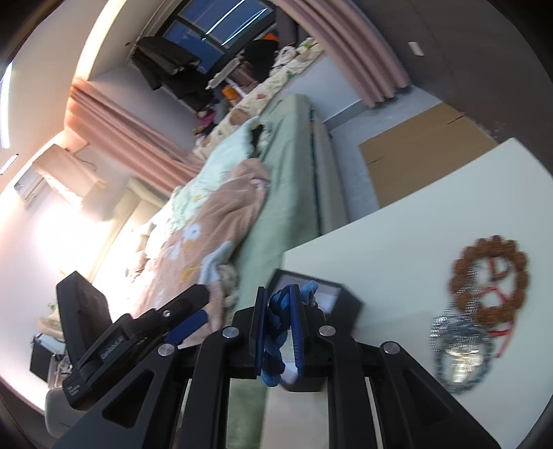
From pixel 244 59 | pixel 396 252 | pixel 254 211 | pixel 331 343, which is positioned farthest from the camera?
pixel 244 59

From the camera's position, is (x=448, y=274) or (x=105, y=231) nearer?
(x=448, y=274)

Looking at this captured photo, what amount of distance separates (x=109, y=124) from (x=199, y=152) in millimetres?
1070

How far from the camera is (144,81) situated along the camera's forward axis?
170.7cm

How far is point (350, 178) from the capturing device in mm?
1091

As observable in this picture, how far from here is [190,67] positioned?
1.584 metres

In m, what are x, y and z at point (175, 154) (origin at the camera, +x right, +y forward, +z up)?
(-0.979, 1.800, 0.804)

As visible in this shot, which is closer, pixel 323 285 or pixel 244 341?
pixel 244 341

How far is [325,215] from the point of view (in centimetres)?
64.4

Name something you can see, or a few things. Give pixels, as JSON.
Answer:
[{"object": "twisted blue cord bracelet", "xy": [275, 342]}]

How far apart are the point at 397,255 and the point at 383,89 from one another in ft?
4.938

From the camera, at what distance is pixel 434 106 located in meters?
0.832

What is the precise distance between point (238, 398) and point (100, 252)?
2.207 m

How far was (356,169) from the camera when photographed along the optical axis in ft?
3.568

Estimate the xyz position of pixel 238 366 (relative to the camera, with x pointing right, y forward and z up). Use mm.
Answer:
(-13, 63, -45)

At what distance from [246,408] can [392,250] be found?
11.87 inches

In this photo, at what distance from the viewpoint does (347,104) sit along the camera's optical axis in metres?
1.378

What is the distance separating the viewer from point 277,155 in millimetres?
726
